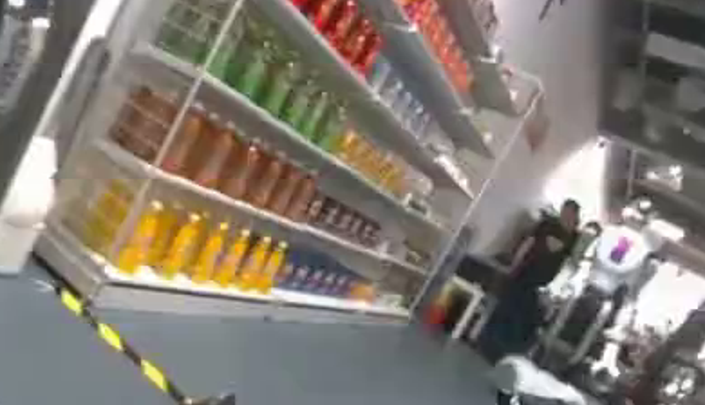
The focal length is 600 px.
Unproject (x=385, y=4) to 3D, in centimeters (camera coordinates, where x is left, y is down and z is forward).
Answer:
(-12.0, -71.7, 227.2)

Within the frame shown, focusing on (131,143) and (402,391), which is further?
(402,391)

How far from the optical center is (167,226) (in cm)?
187.6

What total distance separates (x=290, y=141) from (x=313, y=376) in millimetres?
898

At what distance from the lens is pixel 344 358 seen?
2714 millimetres

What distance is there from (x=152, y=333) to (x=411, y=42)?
1.54 metres

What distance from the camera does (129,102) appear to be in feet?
5.66

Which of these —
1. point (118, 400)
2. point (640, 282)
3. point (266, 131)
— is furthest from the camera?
point (640, 282)

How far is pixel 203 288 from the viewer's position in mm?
2131

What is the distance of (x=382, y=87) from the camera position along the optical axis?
2647mm

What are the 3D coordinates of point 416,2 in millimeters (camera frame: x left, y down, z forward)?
(-251, -782, 2456)

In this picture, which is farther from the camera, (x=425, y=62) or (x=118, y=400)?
(x=425, y=62)

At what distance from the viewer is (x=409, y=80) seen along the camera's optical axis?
3091mm

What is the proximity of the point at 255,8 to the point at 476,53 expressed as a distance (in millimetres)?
1691

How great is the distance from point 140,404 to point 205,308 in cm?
83.0

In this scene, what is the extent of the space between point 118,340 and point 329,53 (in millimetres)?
1133

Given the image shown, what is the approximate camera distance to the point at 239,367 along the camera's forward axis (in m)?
1.92

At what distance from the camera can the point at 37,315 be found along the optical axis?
1546 mm

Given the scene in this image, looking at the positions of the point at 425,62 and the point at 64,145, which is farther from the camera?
the point at 425,62

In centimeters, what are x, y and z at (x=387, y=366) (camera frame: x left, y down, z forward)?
(-18.1, 85.0, 305.0)

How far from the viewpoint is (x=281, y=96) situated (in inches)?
81.01

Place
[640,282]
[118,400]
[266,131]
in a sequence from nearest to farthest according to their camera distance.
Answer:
1. [118,400]
2. [266,131]
3. [640,282]

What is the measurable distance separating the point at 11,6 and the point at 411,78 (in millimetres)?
2476
